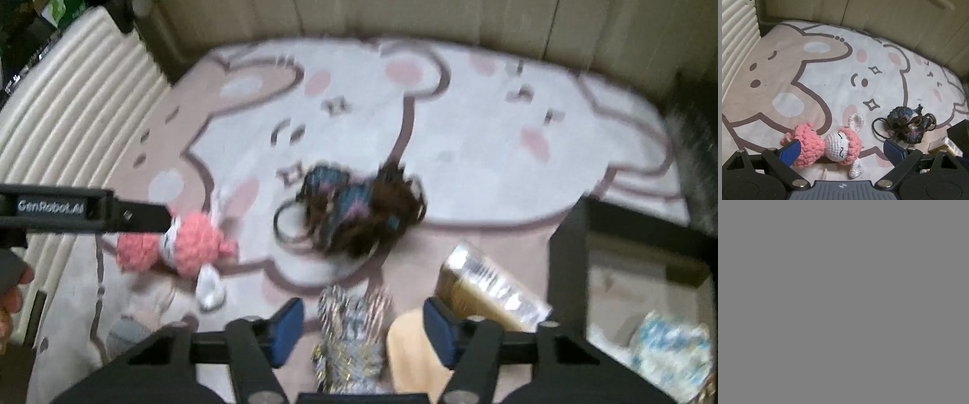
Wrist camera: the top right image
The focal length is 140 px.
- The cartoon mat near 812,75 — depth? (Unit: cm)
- 28.3 centimetres
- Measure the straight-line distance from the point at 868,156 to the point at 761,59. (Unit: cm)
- 30.3 centimetres
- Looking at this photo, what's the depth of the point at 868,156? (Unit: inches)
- 9.3 inches
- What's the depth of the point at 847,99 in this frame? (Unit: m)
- 0.278 metres
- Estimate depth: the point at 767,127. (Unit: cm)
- 21.4 centimetres
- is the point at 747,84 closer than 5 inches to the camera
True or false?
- False
